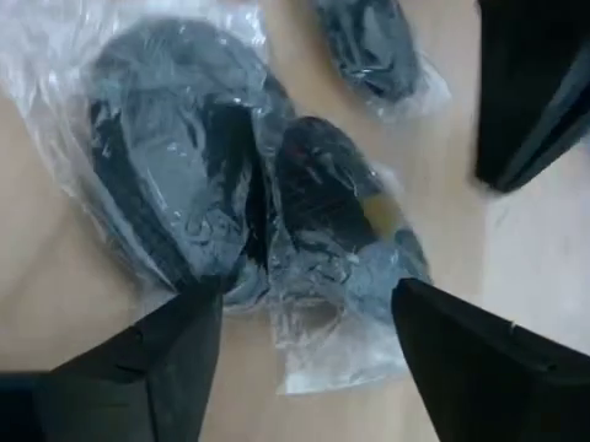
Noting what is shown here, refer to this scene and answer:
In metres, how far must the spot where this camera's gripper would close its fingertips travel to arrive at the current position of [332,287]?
0.018

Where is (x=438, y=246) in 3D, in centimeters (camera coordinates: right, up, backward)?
(7.5, -1.3, -21.7)

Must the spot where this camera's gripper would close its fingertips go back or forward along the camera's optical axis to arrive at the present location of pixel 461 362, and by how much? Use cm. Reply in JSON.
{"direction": "back", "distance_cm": 3.2}

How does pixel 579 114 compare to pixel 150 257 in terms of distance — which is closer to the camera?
pixel 150 257

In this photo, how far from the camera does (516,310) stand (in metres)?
0.255

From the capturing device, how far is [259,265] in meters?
0.119

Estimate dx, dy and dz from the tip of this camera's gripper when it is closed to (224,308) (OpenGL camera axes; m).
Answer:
(-0.024, -0.006, -0.007)

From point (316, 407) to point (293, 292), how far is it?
0.046m

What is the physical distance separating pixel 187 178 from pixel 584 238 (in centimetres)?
39.1

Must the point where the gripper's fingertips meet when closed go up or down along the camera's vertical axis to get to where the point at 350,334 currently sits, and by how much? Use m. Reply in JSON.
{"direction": "down", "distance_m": 0.022}

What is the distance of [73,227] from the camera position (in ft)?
0.341

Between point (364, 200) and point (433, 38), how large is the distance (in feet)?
0.683

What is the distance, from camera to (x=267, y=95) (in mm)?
131

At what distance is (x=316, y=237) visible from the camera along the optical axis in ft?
0.400

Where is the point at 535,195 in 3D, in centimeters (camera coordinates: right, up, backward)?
(18.6, 2.0, -32.5)

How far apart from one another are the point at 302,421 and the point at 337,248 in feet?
0.202

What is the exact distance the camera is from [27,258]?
0.313ft

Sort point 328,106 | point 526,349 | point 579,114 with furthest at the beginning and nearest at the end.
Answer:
1. point 328,106
2. point 579,114
3. point 526,349

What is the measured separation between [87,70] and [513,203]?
28.2 centimetres

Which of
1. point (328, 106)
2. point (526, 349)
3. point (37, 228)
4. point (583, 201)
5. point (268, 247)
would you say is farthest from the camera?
point (583, 201)

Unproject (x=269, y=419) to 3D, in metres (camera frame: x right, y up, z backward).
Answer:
(-0.008, -0.063, -0.127)

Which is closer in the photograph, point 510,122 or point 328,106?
point 510,122

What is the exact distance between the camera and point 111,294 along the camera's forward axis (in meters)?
0.106

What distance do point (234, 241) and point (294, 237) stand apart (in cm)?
1.9

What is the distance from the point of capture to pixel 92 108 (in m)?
0.105

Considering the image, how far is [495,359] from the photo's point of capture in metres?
0.068

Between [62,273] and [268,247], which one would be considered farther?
[268,247]
